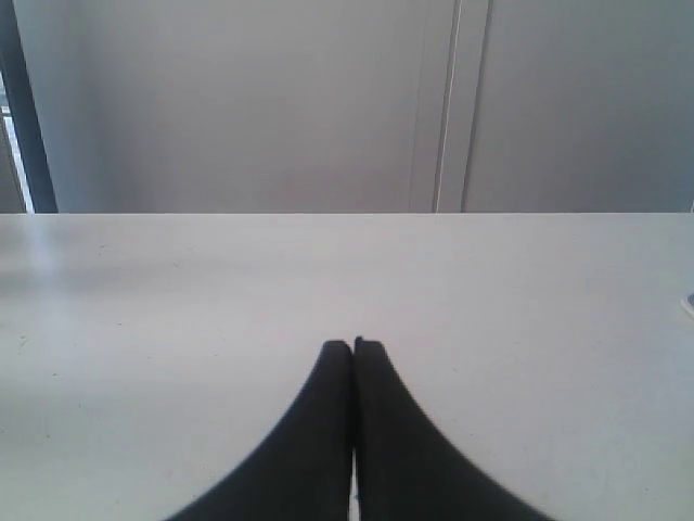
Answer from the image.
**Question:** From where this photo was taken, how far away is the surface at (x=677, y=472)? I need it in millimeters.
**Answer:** Approximately 336 millimeters.

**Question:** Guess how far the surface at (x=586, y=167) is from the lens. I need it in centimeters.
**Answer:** Approximately 117.5 centimeters.

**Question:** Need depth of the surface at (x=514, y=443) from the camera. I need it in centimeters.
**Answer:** Approximately 35.5 centimeters.

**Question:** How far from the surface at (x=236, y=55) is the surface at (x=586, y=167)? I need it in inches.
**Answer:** Approximately 30.4 inches.

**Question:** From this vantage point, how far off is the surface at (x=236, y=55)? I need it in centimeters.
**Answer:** Approximately 99.5 centimeters.

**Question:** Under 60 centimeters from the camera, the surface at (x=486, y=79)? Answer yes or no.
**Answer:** No.

